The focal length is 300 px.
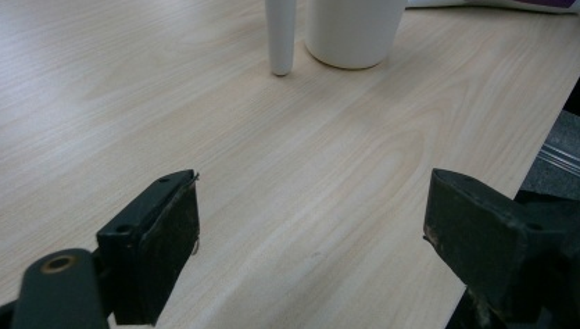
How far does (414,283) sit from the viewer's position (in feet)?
0.440

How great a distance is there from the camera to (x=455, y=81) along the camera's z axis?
22.9cm

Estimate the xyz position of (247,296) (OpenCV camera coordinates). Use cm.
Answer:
(-1.8, 5.7, 12.9)

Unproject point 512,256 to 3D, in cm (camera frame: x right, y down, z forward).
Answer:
(4.8, 2.0, 6.5)

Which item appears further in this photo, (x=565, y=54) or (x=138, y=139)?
(x=565, y=54)

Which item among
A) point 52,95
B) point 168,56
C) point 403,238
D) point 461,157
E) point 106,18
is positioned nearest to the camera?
point 403,238

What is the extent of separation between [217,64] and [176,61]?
3.2cm

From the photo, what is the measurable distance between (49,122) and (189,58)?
10.5cm

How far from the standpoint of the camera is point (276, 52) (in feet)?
0.682

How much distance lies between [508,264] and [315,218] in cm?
9.4

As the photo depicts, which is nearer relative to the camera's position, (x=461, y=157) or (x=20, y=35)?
(x=461, y=157)

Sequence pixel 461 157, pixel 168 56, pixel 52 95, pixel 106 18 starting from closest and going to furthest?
1. pixel 461 157
2. pixel 52 95
3. pixel 168 56
4. pixel 106 18

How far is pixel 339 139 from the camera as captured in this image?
188mm

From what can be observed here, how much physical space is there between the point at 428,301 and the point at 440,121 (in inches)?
4.75

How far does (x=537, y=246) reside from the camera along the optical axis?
2.44 inches

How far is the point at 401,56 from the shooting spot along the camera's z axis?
24.9 centimetres

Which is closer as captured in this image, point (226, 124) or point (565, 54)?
point (226, 124)

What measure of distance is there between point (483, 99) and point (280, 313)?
20.3 cm

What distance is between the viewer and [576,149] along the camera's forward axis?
97.1cm

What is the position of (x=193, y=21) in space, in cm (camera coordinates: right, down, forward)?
(-8.9, -13.2, 27.5)

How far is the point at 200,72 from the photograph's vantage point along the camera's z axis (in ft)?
0.744

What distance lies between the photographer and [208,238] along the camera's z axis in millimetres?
145

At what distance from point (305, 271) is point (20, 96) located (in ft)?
0.735
